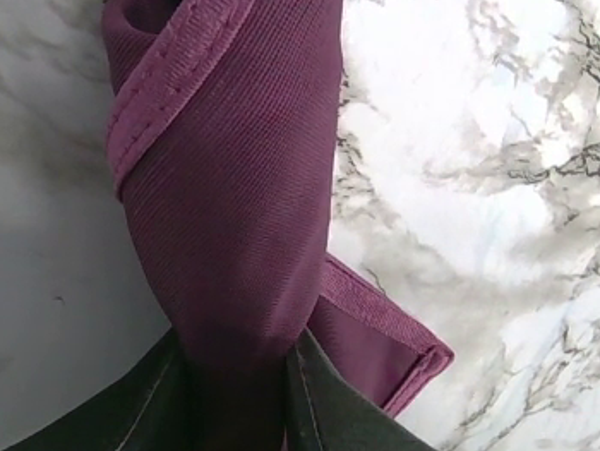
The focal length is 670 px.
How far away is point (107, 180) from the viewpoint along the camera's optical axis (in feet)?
0.399

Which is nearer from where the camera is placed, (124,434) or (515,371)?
(124,434)

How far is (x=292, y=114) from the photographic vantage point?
109mm

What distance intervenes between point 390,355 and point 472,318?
39mm

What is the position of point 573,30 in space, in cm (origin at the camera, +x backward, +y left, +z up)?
(-18.4, -7.3, 5.2)

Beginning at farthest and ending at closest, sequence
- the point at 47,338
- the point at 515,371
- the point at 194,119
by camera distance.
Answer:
1. the point at 515,371
2. the point at 47,338
3. the point at 194,119

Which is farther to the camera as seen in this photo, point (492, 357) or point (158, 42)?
point (492, 357)

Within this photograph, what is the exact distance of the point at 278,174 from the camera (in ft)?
0.368

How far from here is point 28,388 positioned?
13.1 cm

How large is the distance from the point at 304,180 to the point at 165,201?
0.024m

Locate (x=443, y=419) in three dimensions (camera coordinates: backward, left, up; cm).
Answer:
(-24.4, -5.2, -7.1)

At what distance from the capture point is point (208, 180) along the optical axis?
10.8 centimetres

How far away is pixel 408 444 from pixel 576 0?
5.58 inches

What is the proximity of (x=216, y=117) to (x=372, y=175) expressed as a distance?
2.62 inches

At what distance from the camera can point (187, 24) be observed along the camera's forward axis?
99 mm

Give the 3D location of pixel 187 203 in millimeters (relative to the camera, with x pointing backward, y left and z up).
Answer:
(-109, 18, 4)

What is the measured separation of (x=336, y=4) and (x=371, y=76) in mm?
38

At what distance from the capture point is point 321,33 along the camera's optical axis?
4.29 inches

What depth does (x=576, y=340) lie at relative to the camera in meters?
0.282

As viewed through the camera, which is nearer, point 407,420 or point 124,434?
point 124,434

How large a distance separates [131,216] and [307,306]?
41 mm

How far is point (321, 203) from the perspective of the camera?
124mm

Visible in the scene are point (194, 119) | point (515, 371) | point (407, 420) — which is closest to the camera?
point (194, 119)
